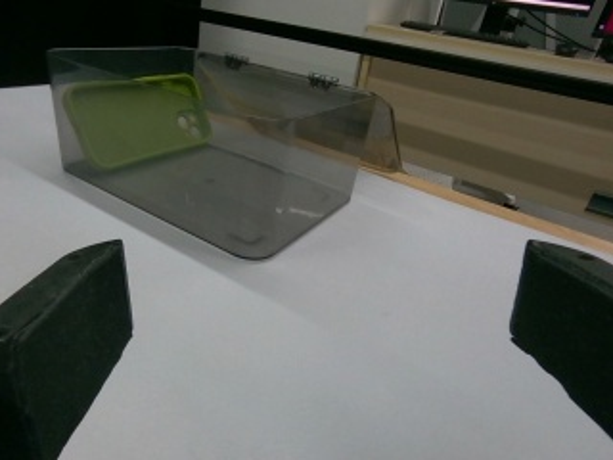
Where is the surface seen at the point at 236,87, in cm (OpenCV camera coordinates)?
(-7.3, -14.9, 43.0)

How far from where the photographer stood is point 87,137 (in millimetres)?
320

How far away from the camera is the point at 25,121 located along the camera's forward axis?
0.448 m

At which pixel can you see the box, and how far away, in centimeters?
(261, 192), 25.9 centimeters

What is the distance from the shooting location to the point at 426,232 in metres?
0.367

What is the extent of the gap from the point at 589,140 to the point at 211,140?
1306mm

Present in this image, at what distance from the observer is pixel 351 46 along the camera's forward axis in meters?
1.171

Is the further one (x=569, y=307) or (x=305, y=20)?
(x=305, y=20)

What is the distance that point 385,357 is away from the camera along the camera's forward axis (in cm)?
22.7

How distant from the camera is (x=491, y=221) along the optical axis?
1.345 feet

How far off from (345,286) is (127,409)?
152 mm

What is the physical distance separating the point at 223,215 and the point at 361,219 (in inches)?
5.48

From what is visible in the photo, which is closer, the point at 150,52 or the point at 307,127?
the point at 307,127

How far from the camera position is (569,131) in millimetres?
1239

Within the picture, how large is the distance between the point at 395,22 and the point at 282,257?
1579 millimetres

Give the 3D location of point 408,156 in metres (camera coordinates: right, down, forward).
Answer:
(0.368, -0.267, 1.525)

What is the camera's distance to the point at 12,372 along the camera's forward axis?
0.182 ft

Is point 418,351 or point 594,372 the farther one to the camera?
point 418,351
